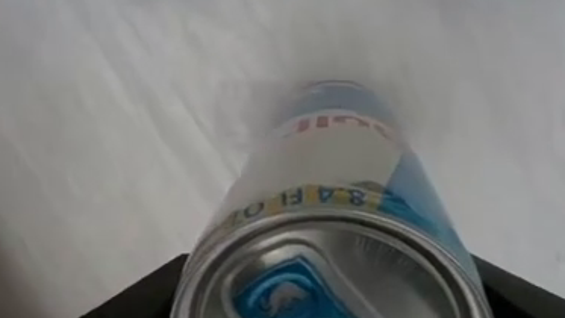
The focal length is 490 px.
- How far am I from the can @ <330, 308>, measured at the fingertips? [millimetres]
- 36 mm
